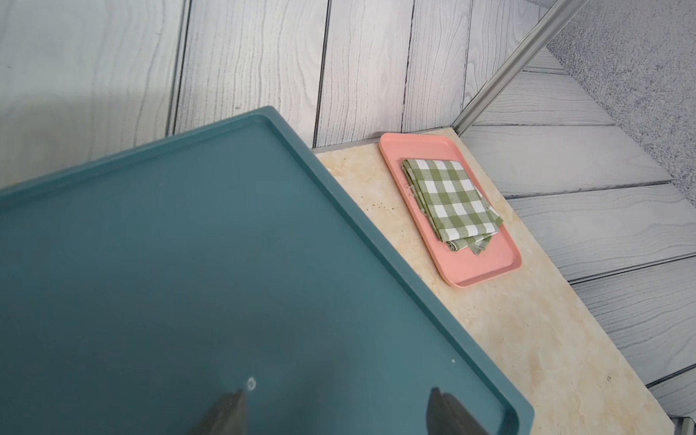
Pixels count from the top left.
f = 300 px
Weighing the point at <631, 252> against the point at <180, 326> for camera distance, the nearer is the point at <180, 326>.
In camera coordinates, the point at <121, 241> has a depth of 4.2 in.
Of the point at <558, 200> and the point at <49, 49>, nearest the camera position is the point at <49, 49>.
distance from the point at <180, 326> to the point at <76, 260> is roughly 1.7 in
